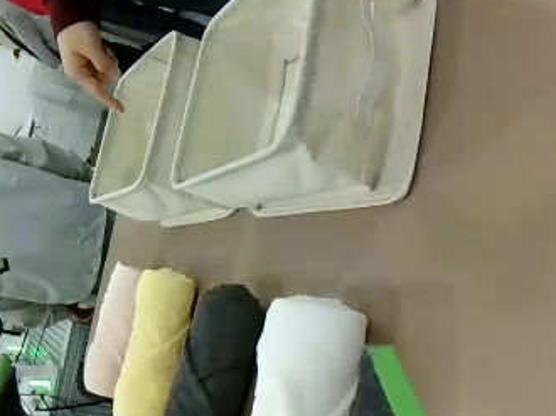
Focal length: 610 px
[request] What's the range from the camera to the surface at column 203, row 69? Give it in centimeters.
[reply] 72.7 cm from the camera.
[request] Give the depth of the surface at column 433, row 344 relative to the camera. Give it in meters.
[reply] The depth is 0.452 m.
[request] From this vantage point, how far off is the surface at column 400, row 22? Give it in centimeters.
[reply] Looks like 55.1 cm.
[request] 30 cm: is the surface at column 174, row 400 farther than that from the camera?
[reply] yep
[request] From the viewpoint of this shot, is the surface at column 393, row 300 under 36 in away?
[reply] yep
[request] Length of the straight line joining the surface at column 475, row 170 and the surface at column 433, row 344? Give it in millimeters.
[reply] The distance is about 136 mm.
